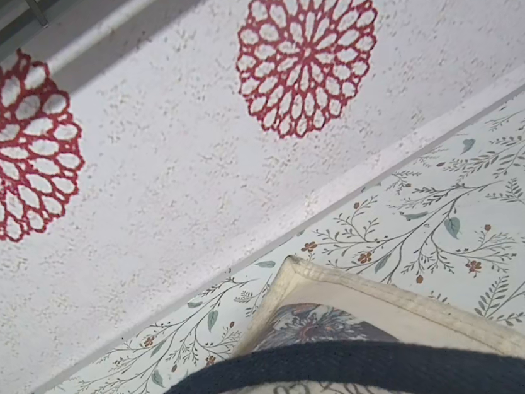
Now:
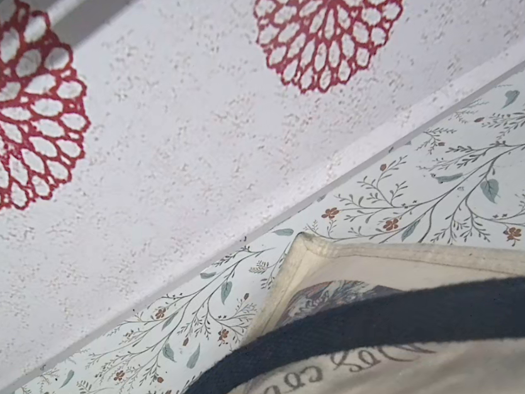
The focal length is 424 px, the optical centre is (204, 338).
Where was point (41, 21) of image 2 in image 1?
[40, 71]
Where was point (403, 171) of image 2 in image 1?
[374, 209]
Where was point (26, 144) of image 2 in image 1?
[22, 181]
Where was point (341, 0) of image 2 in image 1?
[314, 58]
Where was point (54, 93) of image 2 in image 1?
[51, 135]
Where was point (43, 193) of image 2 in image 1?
[37, 227]
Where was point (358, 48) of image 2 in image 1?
[331, 99]
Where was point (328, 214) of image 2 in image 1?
[307, 247]
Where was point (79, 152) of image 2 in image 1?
[72, 188]
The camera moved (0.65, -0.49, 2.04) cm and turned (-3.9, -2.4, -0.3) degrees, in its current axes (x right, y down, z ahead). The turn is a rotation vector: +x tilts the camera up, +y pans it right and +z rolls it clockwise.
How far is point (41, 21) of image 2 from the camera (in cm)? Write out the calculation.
Same point in image 1: (40, 71)
Lens distortion: small, but non-square pixels can throw off triangulation
Estimated depth ≈ 38.7 cm
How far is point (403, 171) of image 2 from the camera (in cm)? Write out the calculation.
Same point in image 1: (374, 209)
Lens distortion: small, but non-square pixels can throw off triangulation
Estimated depth ≈ 48.5 cm
